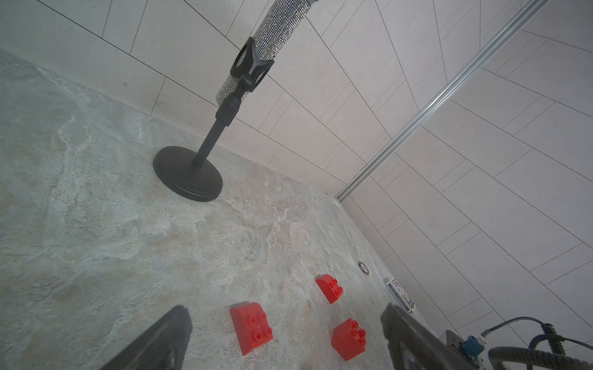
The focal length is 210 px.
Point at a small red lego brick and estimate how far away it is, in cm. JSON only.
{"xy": [250, 319], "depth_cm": 22.1}
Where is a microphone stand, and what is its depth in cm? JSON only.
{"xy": [184, 170], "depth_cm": 31.6}
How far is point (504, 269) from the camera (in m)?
0.57
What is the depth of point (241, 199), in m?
0.40
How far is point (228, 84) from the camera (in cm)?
30.1
